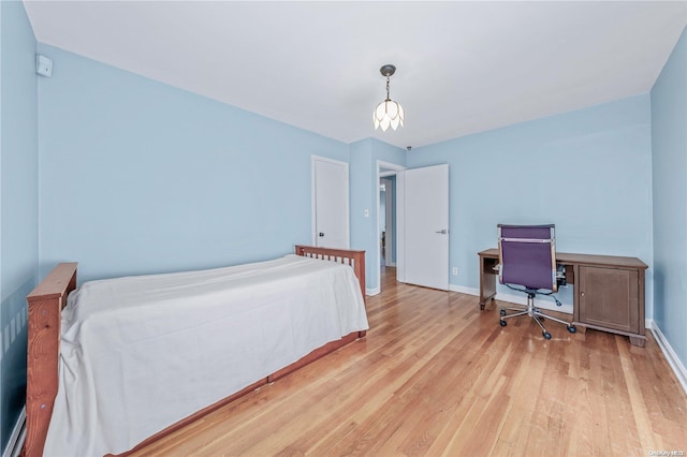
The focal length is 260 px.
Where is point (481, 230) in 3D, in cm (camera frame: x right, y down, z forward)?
(193, 2, 371)

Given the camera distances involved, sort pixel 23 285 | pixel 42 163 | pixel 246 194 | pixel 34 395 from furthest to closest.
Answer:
pixel 246 194 → pixel 42 163 → pixel 23 285 → pixel 34 395

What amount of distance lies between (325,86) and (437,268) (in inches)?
119

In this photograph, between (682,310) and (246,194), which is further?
(246,194)

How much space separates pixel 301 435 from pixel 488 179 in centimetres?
362

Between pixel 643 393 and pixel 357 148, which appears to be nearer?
pixel 643 393

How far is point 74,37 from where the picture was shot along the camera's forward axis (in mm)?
1755

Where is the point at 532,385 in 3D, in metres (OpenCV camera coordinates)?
(1.24, 1.03, 1.74)

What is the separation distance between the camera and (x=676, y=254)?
76.1 inches

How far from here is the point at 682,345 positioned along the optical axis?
1807 mm

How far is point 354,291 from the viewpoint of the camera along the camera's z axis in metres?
2.39

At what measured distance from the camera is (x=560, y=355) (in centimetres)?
212

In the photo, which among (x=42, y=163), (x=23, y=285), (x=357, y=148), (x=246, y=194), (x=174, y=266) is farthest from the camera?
(x=357, y=148)

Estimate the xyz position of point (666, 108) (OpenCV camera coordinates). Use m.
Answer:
(2.63, -0.97, 2.16)

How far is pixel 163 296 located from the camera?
1.50 meters

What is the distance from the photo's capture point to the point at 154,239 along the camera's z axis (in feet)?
7.35

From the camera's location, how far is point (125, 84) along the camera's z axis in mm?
2107

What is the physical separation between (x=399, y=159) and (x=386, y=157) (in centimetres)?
38

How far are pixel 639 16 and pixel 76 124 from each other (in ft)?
12.4

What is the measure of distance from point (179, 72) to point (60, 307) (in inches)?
76.1

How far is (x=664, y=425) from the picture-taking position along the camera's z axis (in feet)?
4.52

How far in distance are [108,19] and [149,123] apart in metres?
0.75

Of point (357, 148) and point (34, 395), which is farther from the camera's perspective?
point (357, 148)
